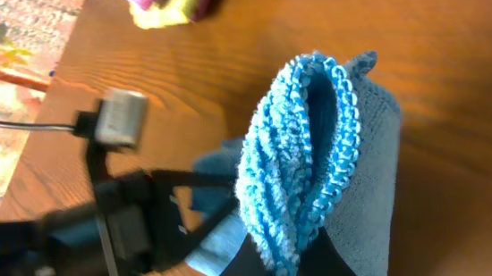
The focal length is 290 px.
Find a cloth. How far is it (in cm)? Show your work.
Location: (337, 111)
Opposite edges: (310, 242), (326, 57)
Size in the image = √((326 - 310)² + (242 - 57)²) = 186 px
Physical size ≈ 4.9 cm
Distance from the camera = focal length × physical size / size in the image = 290 × 4.9 / 186 = 7.6 cm
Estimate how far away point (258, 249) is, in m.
0.062
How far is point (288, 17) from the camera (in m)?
0.289
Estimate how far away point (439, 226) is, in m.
0.171
